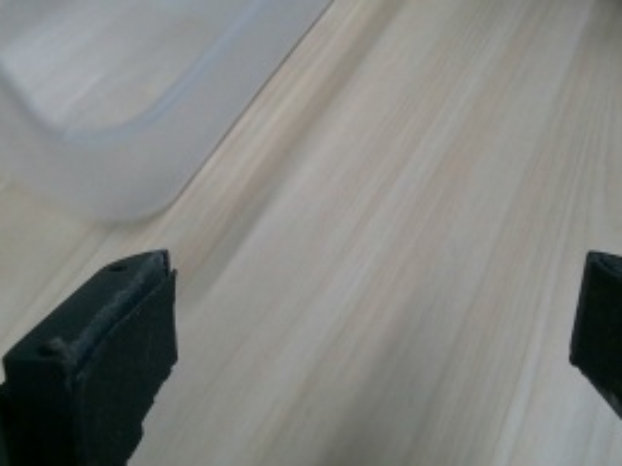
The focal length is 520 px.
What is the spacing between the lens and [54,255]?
170mm

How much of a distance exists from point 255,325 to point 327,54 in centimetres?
12.8

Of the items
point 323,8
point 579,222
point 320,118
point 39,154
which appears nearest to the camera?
point 39,154

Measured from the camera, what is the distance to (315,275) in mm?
171

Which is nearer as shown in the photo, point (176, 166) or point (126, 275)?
point (126, 275)

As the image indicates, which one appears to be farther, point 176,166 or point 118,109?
point 118,109

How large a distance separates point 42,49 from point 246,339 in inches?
6.04

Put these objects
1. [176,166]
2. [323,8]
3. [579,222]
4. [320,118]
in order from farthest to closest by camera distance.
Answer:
[323,8], [320,118], [579,222], [176,166]

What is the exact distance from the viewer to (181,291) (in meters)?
0.165

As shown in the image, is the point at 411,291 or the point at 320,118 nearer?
the point at 411,291

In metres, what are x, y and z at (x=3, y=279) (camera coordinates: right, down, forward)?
(-0.096, 0.015, 0.165)

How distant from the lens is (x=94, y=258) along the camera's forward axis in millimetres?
170

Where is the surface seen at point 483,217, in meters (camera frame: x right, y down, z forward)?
(0.062, -0.006, 0.186)

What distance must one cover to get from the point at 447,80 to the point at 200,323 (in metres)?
0.145

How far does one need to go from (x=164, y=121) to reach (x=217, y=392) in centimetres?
7.7

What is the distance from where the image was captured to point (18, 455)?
6.5cm

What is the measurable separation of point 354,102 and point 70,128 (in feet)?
0.355

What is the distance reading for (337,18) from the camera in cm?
24.1

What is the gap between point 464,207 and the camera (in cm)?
18.7

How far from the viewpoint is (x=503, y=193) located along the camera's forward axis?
0.192m

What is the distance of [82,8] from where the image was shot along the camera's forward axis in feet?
0.768

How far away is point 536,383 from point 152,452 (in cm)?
11.3

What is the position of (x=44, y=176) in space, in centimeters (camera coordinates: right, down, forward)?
(-7.8, -1.6, 15.5)
